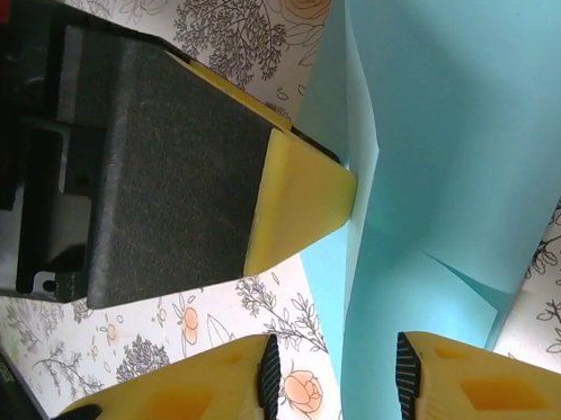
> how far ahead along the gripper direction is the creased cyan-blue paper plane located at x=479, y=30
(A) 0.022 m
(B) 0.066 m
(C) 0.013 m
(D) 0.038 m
(B) 0.066 m
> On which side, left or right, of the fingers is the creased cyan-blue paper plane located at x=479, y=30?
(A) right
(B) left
(A) right
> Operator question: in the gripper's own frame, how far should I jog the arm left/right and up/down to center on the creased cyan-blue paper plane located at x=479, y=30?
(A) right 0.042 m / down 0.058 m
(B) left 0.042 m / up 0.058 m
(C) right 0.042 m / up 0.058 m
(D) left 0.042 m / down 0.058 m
(C) right 0.042 m / up 0.058 m
